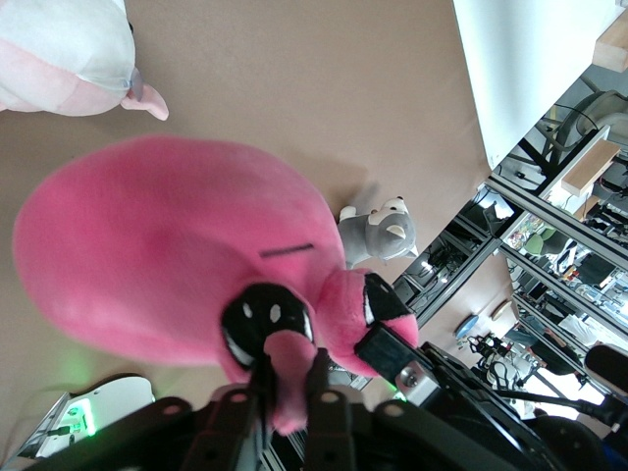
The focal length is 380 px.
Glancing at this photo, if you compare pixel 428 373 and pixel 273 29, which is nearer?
pixel 428 373

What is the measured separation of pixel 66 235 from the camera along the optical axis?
0.586ft

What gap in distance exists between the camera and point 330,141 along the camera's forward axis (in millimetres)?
690

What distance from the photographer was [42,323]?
56.1cm

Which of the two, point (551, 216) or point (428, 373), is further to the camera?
point (551, 216)

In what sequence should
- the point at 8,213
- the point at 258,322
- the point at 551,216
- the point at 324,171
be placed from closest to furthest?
1. the point at 258,322
2. the point at 8,213
3. the point at 324,171
4. the point at 551,216

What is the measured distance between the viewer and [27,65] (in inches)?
9.74

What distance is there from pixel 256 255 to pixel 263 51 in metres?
0.419

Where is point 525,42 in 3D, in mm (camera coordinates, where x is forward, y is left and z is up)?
(866, -479, 453)

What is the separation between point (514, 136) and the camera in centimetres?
112.7

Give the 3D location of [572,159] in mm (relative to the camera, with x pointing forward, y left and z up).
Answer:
(1707, -1157, 364)

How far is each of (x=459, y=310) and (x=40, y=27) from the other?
208.1cm

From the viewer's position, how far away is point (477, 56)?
790mm

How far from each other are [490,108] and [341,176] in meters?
0.470

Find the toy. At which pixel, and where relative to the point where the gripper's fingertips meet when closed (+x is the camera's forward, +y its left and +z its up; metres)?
(168, 246), offset (0.018, 0.061, 0.059)

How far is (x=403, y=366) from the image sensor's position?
252mm

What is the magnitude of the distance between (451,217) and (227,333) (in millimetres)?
1150

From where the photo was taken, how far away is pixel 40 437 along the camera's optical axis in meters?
0.692
